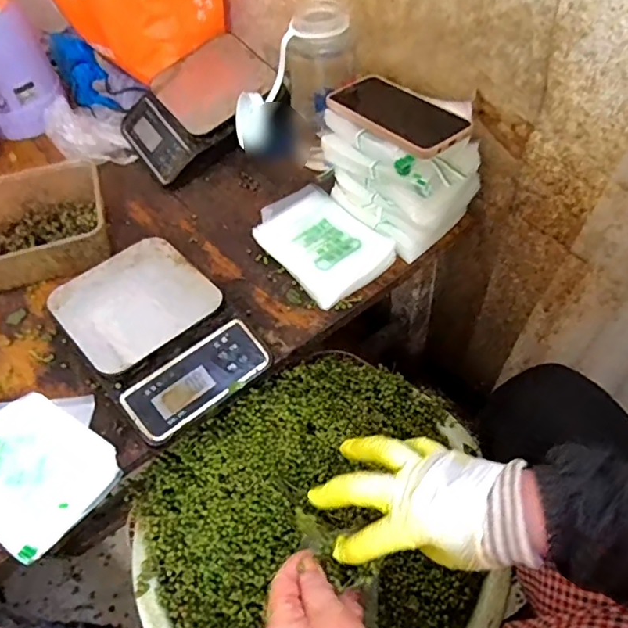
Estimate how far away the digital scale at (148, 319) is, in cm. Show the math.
Edges: (105, 259), (216, 405)
Actual size ≈ 19.3 cm
Size in pixels = √((216 - 105)² + (405 - 259)²) = 183 px
Focal length ≈ 530 px
Distance from the camera = focal length · actual size / size in pixels = 530 · 19.3 / 183 = 55.9 cm
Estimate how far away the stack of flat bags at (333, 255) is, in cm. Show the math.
Edges: (282, 198), (367, 284)
Actual size ≈ 14.7 cm
Size in pixels = √((367 - 282)² + (284 - 198)²) = 121 px
Distance from the camera = focal length · actual size / size in pixels = 530 · 14.7 / 121 = 64.4 cm
